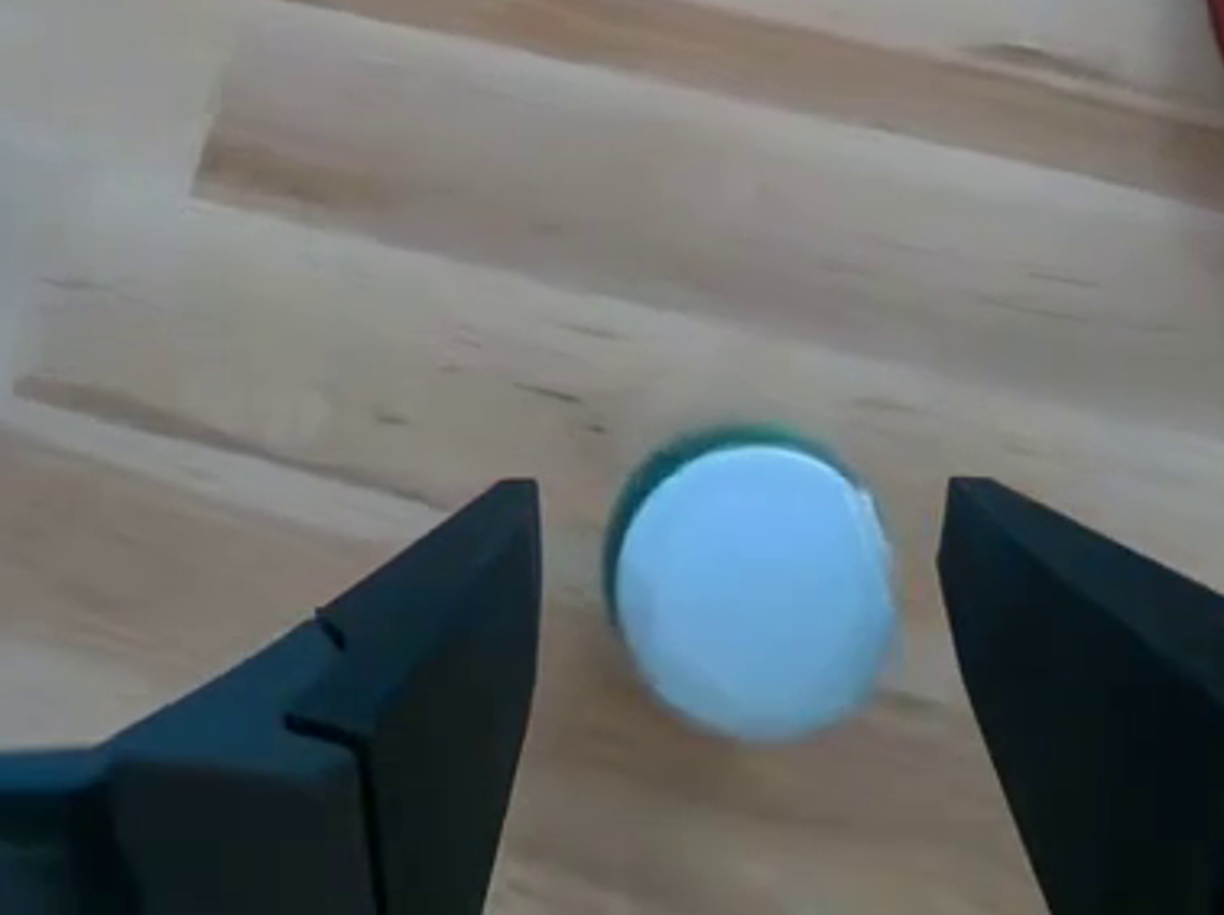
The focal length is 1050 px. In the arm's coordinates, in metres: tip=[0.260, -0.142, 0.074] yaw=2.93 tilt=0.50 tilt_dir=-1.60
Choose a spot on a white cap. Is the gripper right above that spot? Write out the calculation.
White cap: pixel (754, 608)
Going straight down, the gripper lands at: (759, 514)
Gap right in the picture ≈ 0.000 m
Gap up in the picture ≈ -0.008 m
Picture right, in the arm's axes = (cos(yaw), sin(yaw)) = (cos(2.93), sin(2.93)) = (-0.978, 0.210)
Picture up, in the arm's axes = (-sin(yaw), cos(yaw)) = (-0.210, -0.978)
Move = gap right * picture right + gap up * picture up = 0.000 * (-0.978, 0.210) + (-0.008) * (-0.210, -0.978) = (0.002, 0.008) m
New position = tip + move = (0.260, -0.142) + (0.002, 0.008) = (0.262, -0.134) m
Distance to move = sqrt(0.002^2 + 0.008^2) = 0.008 m
Lined up (within 0.02 m)? 0.008 < 0.02, so yes
